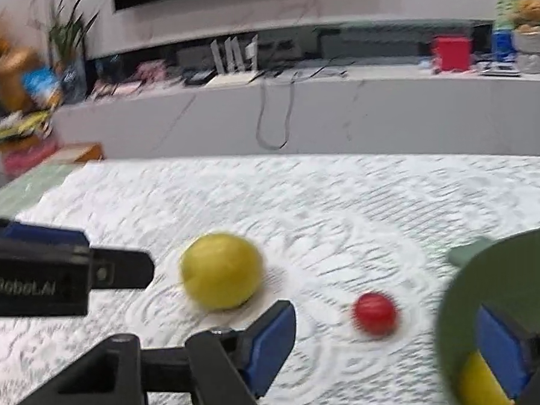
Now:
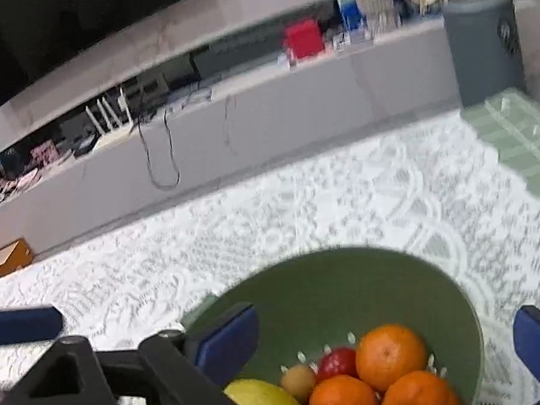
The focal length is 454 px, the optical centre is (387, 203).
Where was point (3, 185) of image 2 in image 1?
[99, 86]
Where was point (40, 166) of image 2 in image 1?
[143, 82]
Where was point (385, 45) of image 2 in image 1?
[531, 83]
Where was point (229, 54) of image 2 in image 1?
[372, 42]
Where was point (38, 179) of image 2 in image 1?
[138, 93]
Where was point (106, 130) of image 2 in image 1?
[225, 71]
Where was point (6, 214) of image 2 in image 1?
[91, 115]
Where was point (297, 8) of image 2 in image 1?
[452, 21]
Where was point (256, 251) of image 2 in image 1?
[452, 221]
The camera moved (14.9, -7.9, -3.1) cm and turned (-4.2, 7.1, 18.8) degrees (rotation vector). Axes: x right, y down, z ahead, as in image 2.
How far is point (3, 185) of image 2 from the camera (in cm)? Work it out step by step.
In image 1: (99, 86)
Lens distortion: too large to triangulate
Depth by eye ≈ 164.9 cm
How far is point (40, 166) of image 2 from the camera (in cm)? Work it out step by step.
In image 1: (143, 82)
Lens distortion: too large to triangulate
Depth by eye ≈ 166.3 cm
